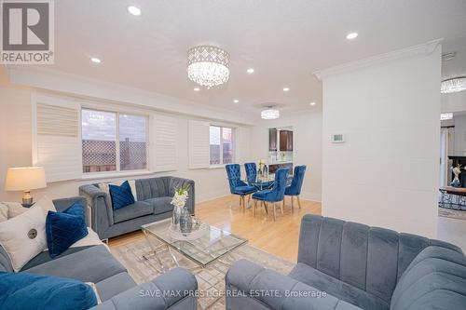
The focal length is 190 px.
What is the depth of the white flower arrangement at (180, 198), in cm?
214.6
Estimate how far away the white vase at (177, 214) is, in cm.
219.3
